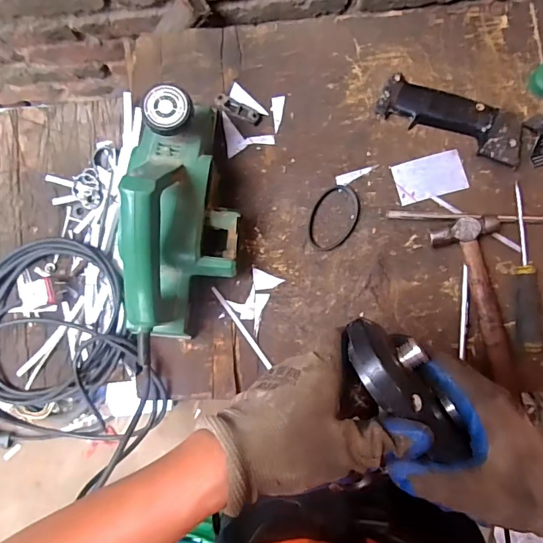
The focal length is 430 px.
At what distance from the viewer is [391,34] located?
1.765 ft

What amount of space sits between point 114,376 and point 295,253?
275 millimetres

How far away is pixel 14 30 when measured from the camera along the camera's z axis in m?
0.75

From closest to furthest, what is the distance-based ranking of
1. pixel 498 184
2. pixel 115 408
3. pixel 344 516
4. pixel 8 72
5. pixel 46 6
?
pixel 344 516 < pixel 498 184 < pixel 46 6 < pixel 8 72 < pixel 115 408

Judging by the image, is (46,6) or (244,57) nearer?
(244,57)

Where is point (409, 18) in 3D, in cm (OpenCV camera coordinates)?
(17.5, -31.9, 53.8)

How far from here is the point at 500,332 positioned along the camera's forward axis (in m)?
0.47

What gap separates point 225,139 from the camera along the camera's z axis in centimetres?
54.4

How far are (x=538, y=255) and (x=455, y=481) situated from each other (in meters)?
0.34

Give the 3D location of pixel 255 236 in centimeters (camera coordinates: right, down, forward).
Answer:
(-2.0, -4.3, 53.1)

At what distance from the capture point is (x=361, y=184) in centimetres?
52.2

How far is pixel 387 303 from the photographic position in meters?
0.51

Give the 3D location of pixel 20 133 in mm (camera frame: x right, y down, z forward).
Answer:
(-334, -184, 568)

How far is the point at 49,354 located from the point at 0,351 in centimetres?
6.7

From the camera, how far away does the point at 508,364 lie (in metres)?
0.48

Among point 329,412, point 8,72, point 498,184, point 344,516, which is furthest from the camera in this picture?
point 8,72

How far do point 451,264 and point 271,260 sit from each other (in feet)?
0.71

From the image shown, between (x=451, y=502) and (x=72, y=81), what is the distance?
1009 mm

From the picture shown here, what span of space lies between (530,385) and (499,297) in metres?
0.10

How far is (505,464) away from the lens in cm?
26.8

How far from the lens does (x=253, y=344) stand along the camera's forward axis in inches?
20.51

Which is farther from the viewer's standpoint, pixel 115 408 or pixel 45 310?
pixel 115 408

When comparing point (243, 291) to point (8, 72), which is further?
point (8, 72)
